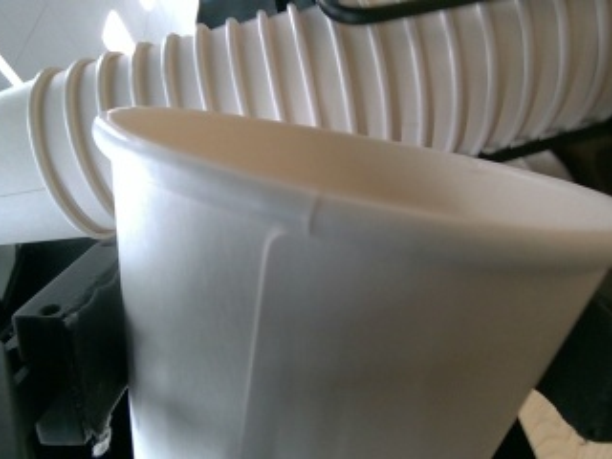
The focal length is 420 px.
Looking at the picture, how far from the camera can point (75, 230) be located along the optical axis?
0.195 m

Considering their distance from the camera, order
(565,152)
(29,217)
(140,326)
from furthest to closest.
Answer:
(565,152) → (29,217) → (140,326)

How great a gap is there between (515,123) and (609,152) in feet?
0.210

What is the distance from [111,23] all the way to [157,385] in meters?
4.481

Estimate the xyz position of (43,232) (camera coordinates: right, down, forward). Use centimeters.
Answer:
(-12.9, 0.1, 19.5)

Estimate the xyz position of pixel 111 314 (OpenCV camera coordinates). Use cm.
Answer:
(-3.5, 1.5, 7.2)

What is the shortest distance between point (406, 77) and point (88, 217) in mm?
152

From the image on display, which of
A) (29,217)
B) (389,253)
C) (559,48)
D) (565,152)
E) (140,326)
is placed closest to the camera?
(389,253)

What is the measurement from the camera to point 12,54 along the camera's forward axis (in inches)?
99.41

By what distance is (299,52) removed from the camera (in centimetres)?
16.1

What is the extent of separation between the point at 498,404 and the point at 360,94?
12.9 cm

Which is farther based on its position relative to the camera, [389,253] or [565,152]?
[565,152]

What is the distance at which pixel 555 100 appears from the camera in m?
0.173

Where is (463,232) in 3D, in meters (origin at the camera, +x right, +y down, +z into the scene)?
(0.016, 0.000, 0.044)

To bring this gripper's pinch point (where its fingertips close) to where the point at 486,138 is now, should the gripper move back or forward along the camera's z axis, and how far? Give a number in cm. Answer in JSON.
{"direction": "forward", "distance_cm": 6.9}

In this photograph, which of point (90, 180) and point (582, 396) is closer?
point (582, 396)

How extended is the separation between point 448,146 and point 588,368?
0.123 metres

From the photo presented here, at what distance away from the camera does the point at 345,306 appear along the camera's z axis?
0.049 m

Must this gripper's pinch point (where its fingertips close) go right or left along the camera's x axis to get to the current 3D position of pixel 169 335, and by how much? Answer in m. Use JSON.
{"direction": "left", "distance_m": 0.024}

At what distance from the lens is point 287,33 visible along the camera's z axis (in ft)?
0.540

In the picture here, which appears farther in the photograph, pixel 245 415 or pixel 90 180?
pixel 90 180

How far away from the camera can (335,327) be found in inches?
1.99

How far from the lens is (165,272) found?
5.7 cm

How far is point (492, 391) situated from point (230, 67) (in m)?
0.148

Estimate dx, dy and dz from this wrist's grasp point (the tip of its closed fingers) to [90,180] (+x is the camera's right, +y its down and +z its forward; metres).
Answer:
(-0.095, -0.029, 0.059)

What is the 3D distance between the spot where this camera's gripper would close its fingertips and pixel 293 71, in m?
0.087

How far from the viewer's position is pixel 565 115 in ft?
0.593
